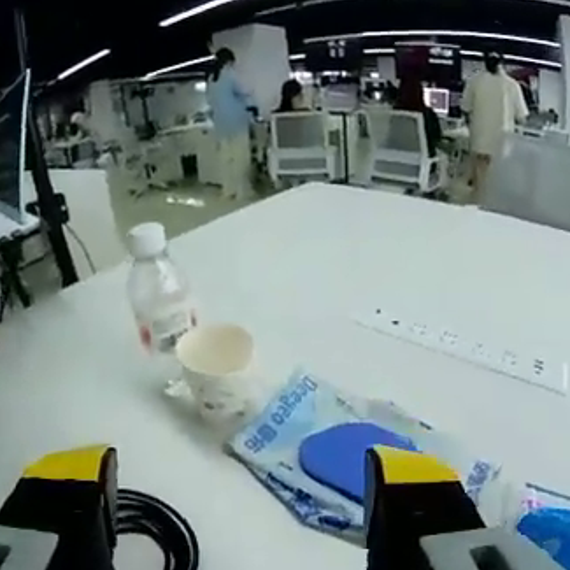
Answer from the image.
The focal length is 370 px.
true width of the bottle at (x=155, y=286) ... 52 mm
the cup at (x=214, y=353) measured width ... 56 mm
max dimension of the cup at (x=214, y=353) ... 90 mm
